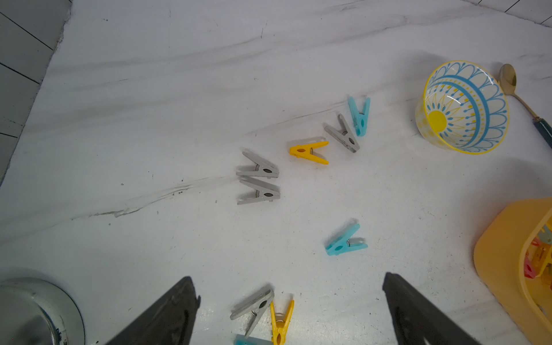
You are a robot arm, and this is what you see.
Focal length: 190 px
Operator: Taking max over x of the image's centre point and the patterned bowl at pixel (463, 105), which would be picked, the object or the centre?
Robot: the object
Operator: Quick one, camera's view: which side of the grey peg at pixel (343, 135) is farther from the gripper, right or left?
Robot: right
